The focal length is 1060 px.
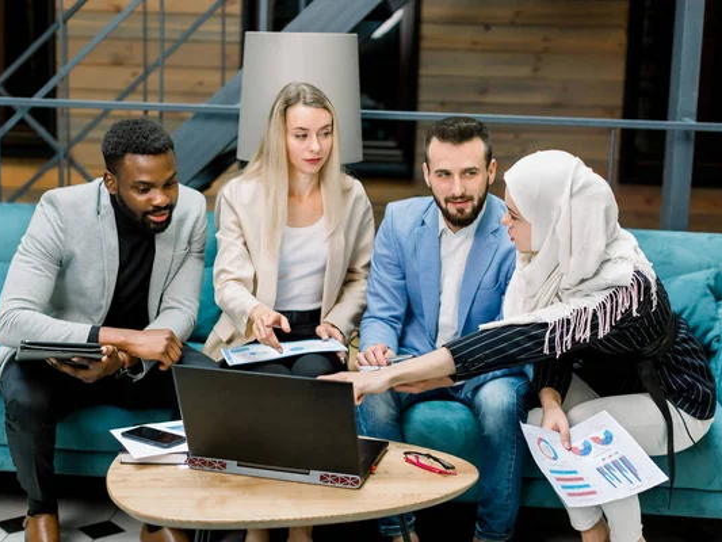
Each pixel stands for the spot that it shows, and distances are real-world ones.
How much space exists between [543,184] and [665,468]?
0.84 meters

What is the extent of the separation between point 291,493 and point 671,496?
111 centimetres

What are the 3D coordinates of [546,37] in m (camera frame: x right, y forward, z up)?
(1.14, 6.53, 1.43)

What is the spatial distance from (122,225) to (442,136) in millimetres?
927

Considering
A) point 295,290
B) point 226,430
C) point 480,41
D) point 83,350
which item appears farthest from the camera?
point 480,41

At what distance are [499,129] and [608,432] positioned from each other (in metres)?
4.48

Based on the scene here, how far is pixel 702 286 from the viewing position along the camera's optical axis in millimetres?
3194

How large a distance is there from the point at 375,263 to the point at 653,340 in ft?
2.87

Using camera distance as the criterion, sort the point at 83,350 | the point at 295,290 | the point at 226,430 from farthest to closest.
the point at 295,290 > the point at 83,350 > the point at 226,430

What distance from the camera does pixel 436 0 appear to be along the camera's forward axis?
6.52 meters

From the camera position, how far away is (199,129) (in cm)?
405

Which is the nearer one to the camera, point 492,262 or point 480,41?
point 492,262

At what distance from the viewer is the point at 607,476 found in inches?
94.5

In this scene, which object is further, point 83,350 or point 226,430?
point 83,350

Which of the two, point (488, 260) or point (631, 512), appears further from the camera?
point (488, 260)

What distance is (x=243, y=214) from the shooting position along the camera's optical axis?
3130mm

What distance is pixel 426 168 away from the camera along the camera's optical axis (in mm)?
2918

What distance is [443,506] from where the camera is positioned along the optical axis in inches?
125

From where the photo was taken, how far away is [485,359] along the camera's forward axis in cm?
244

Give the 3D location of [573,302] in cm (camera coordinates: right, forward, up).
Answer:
(49, 245, -7)

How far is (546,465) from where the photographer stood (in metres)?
2.44

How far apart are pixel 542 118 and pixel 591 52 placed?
114 inches

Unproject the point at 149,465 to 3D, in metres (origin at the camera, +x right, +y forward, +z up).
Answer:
(-0.44, 2.22, -0.41)
